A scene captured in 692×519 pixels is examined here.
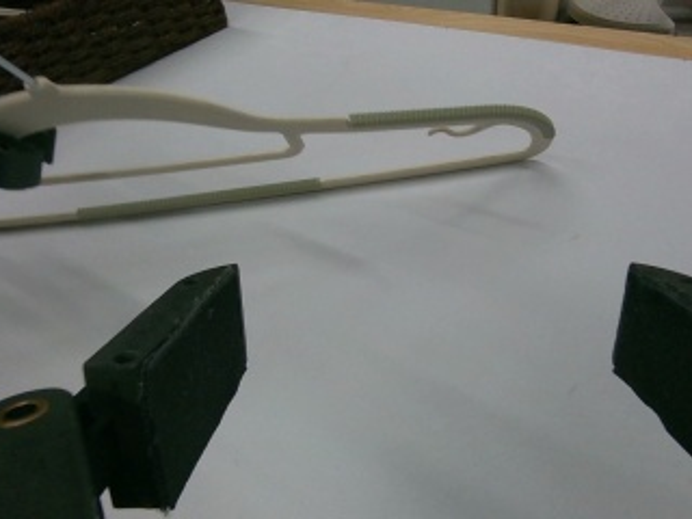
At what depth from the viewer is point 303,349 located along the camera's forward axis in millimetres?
206

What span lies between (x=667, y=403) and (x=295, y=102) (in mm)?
339

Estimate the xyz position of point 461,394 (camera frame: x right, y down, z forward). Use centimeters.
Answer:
(4.5, 5.2, 17.8)

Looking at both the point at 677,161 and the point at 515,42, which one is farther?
the point at 515,42

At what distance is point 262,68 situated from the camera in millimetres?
426

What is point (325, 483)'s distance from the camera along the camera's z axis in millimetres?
165

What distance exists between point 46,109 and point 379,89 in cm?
23.3

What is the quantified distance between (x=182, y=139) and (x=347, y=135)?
123 mm

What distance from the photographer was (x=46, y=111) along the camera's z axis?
193 millimetres

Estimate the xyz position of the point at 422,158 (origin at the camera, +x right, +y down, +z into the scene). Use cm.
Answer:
(4.8, -6.3, 28.9)

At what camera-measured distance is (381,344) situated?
7.87 inches

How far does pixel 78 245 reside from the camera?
0.934 ft

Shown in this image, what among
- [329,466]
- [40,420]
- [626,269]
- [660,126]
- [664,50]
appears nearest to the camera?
[40,420]

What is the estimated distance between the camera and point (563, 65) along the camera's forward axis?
34.4cm

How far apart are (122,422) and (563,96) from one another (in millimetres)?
337

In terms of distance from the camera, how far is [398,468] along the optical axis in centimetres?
16.3

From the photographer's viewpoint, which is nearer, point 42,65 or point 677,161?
point 677,161
